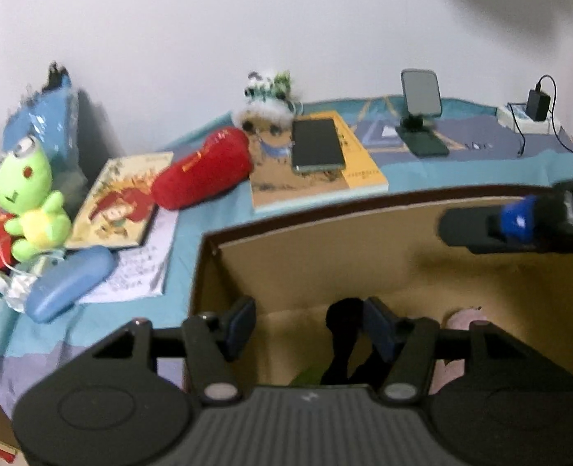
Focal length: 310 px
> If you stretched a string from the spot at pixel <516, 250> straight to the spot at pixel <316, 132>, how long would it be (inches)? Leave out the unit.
16
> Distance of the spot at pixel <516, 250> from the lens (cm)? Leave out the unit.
10
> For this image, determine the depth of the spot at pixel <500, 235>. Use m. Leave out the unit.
0.10
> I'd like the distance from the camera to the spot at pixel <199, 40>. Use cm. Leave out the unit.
43
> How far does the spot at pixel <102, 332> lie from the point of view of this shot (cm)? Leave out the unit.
28
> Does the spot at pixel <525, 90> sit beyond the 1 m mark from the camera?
No.
